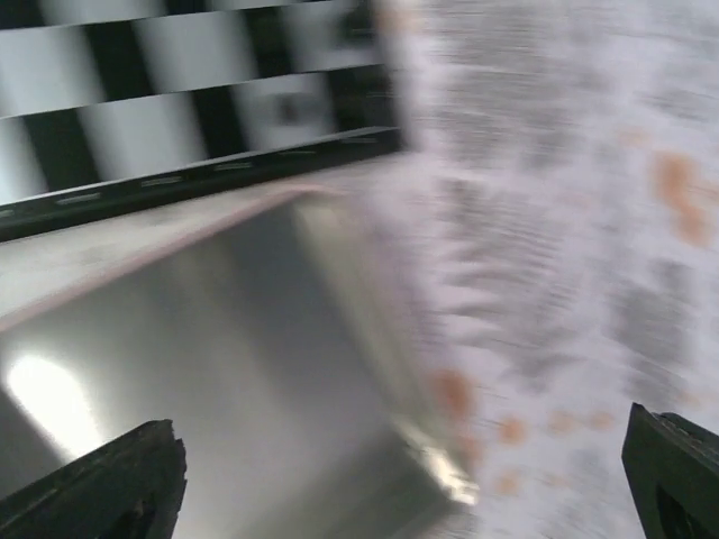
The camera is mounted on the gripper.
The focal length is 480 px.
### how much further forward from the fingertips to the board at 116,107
13.9 centimeters

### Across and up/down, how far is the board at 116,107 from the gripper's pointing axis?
left 12.8 centimeters, up 4.8 centimeters

